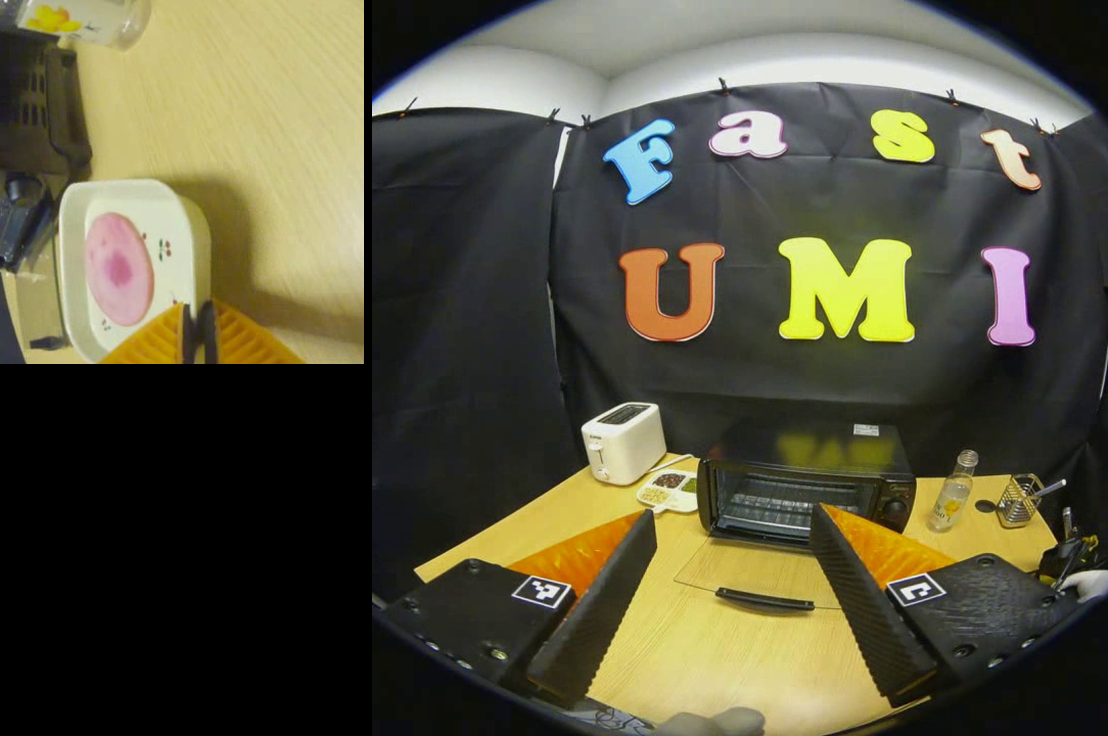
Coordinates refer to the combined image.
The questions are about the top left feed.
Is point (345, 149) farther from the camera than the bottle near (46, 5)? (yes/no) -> no
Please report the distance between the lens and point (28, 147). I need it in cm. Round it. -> around 26 cm
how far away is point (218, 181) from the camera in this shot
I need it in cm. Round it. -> around 17 cm
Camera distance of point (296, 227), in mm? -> around 134 mm
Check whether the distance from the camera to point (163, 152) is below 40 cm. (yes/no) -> yes
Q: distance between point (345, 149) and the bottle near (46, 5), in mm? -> around 215 mm
